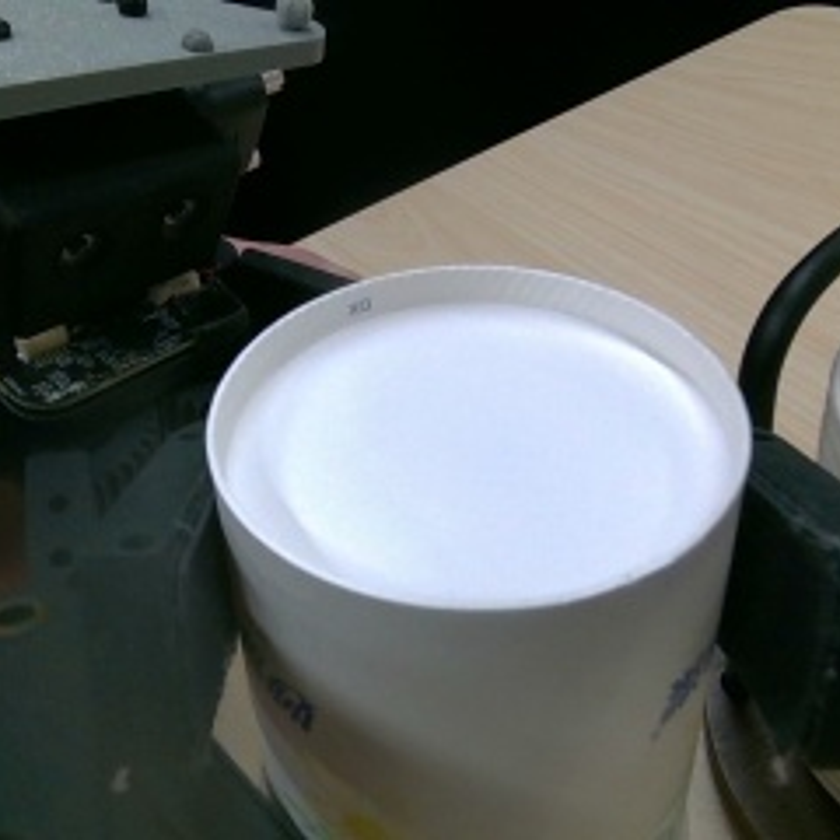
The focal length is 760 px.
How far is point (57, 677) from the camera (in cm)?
5.3
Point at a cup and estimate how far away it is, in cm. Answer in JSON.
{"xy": [477, 425], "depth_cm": 7.4}
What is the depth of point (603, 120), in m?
0.481
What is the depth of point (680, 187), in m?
0.399
